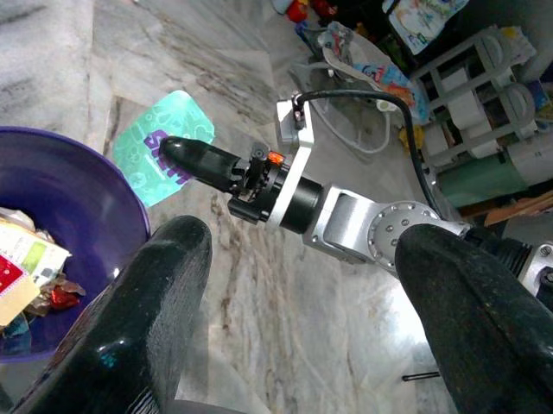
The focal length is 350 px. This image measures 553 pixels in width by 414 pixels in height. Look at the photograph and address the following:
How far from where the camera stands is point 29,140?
456mm

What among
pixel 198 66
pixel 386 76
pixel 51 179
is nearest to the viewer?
pixel 51 179

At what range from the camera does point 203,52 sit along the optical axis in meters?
1.210

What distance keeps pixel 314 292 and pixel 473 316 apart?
118.6 centimetres

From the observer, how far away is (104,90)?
88.9 cm

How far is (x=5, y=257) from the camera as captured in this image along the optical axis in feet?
1.717

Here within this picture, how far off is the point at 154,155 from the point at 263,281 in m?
0.789

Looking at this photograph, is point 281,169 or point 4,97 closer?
point 281,169

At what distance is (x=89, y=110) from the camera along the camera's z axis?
84.6cm

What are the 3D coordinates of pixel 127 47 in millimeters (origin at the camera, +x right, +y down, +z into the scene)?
(-425, -455, 978)

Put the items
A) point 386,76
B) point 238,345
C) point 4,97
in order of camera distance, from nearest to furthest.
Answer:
point 4,97 → point 238,345 → point 386,76

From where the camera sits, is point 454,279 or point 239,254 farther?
point 239,254

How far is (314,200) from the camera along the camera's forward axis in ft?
0.991

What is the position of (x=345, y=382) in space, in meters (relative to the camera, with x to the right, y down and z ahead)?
(0.228, 0.595, 1.181)

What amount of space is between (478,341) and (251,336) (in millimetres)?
955

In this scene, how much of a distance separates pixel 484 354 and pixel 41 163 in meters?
0.594

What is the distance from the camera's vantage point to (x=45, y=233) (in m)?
0.608

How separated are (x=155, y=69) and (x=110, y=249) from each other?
657mm

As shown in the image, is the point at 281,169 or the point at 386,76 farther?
the point at 386,76

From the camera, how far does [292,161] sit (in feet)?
1.016

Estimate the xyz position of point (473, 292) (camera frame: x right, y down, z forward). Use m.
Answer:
(0.038, 0.017, 0.068)

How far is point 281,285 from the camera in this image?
110.7cm

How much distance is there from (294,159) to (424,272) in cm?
22.4
